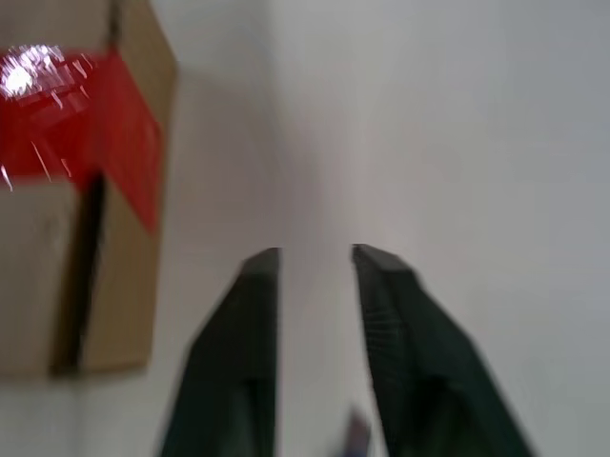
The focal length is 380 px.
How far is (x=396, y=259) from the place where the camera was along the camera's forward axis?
8.5cm

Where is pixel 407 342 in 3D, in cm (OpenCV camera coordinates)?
(1.8, 1.9, 6.3)

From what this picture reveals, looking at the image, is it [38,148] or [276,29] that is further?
[276,29]

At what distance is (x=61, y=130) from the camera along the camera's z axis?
0.117m

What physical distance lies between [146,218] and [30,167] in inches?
1.72

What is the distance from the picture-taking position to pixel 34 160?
11.4 cm

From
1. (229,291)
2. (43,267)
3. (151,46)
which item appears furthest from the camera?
(151,46)

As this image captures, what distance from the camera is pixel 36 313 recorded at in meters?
0.100

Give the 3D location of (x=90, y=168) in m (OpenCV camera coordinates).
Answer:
(-0.065, -0.018, 0.116)

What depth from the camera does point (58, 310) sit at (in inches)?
3.97

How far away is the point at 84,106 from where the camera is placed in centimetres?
12.1

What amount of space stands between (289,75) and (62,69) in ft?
0.330

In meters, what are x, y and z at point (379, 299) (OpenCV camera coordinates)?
(0.016, 0.014, 0.076)

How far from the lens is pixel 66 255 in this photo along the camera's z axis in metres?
0.105

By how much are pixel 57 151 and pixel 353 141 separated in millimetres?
116

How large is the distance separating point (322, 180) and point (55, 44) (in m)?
0.110

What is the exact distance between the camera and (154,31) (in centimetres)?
16.8

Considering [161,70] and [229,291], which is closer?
[229,291]

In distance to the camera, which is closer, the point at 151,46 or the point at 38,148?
the point at 38,148

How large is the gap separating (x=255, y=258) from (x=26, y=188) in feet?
0.257

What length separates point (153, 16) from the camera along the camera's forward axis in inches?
6.59

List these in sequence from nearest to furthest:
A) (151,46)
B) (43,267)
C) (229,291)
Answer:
(229,291) → (43,267) → (151,46)

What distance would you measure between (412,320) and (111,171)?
106 millimetres
